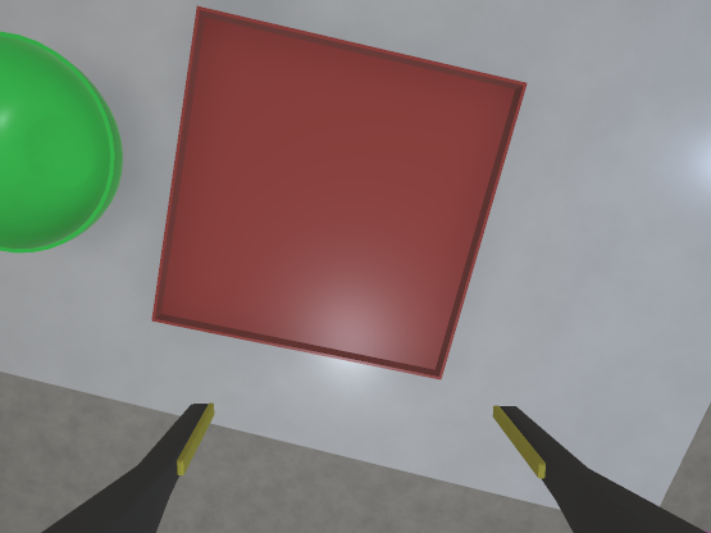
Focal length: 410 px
range to the tray at <329, 194> (cm): 35
the tray at <329, 194>–the bowl at <9, 142> distance (cm): 27
pixel <483, 278> ↔ pixel <241, 309> distance (cm): 22
